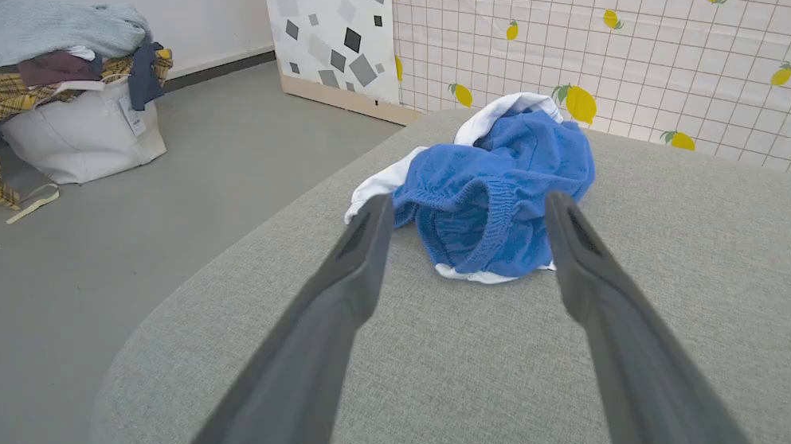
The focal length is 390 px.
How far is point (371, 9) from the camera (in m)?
1.15
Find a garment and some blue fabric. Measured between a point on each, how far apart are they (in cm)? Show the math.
Garment: pixel (29, 26), depth ≈ 86.4 cm
Blue fabric: pixel (475, 189), depth ≈ 25.4 cm
Offset across the image ≈ 107.6 cm
Depth offset = 86.4 - 25.4 = 61.0 cm
Straight-line distance = √(offset across the image² + depth offset²) = √(107.6² + 61.0²) = 123.7 cm
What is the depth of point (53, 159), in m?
0.99
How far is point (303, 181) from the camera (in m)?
1.06
